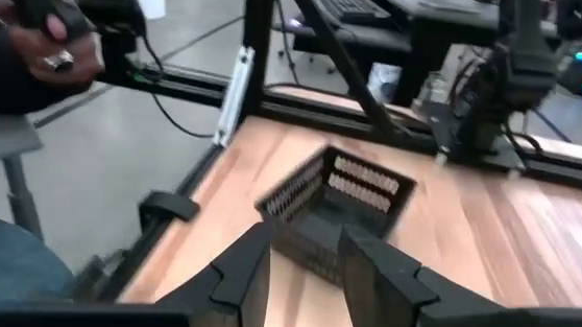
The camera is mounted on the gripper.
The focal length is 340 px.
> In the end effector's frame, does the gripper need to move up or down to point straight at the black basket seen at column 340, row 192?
down
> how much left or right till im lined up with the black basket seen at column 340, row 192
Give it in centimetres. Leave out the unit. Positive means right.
7.1
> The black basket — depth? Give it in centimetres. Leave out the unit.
41.3
